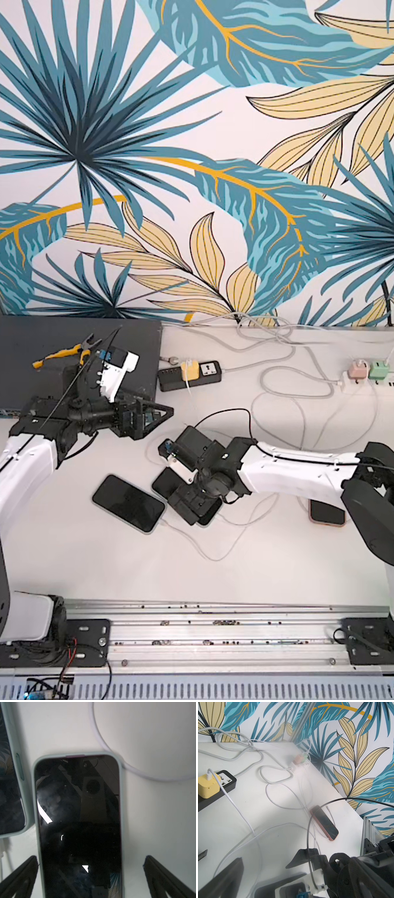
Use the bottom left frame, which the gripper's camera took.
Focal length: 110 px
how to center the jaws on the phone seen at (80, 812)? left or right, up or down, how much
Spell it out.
Left by one centimetre, up by four centimetres
